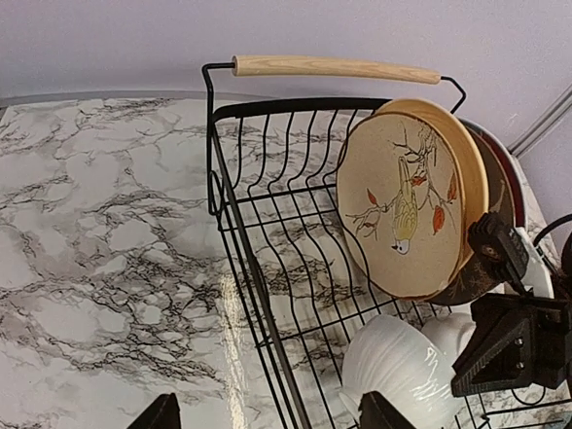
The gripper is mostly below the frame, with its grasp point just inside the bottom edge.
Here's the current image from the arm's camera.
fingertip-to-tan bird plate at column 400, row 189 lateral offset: 13.4 cm to the right
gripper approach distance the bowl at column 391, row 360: 9.9 cm
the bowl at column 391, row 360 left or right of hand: Right
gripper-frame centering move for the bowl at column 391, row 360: 8.9 cm to the right and 8.1 cm down
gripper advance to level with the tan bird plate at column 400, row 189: 24.7 cm
